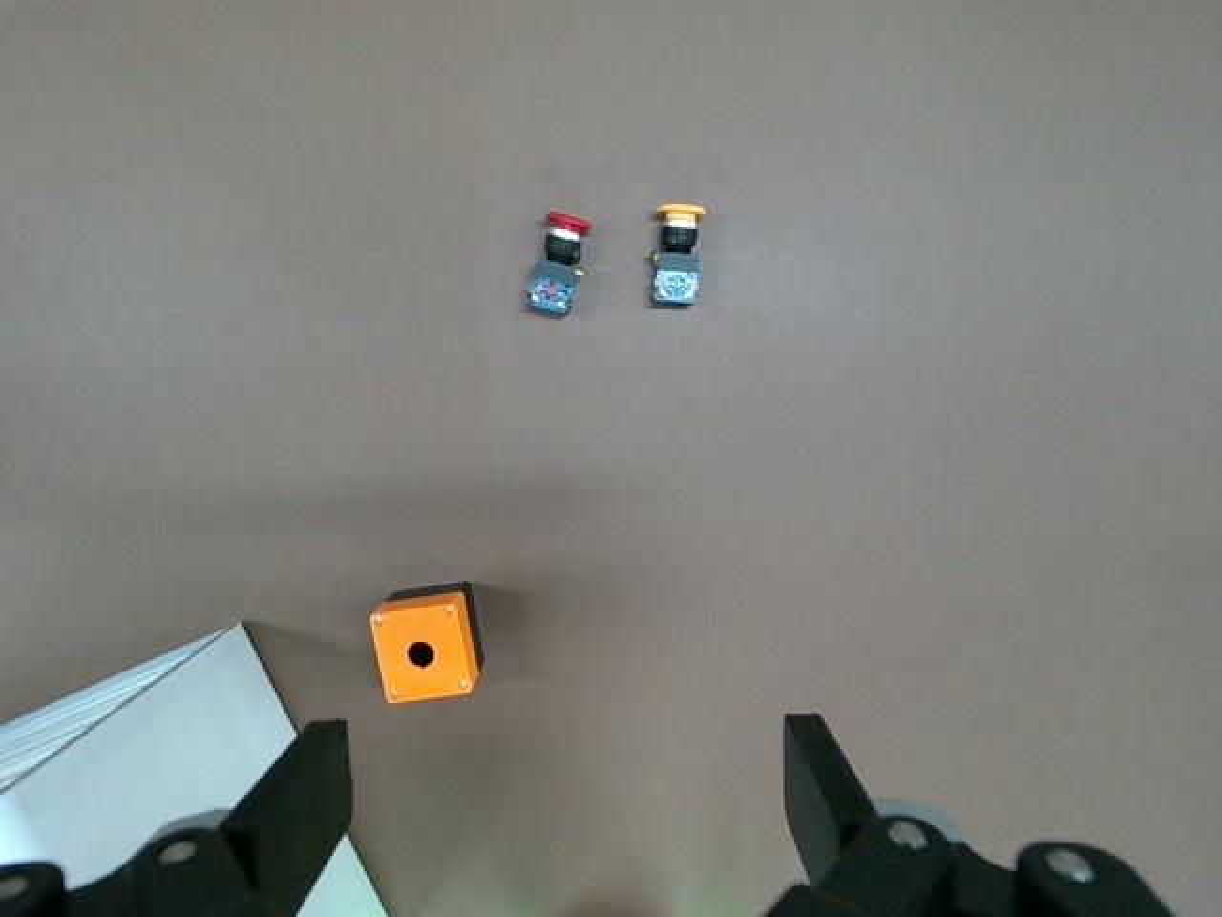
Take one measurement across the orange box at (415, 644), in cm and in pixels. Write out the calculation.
True size ~ 8.3 cm
Edges: (376, 651), (478, 635)
Apparent size = sqrt((478 - 376)**2 + (651 - 635)**2) = 103 px
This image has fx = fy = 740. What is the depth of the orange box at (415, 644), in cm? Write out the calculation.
Depth = focal length * true size / apparent size = 740 * 8.3 / 103 = 59.6 cm
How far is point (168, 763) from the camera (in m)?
0.51
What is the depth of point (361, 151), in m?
0.61
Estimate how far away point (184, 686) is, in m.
0.55
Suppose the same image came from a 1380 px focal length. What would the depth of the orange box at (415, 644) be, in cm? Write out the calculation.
Depth = focal length * true size / apparent size = 1380 * 8.3 / 103 = 111.2 cm
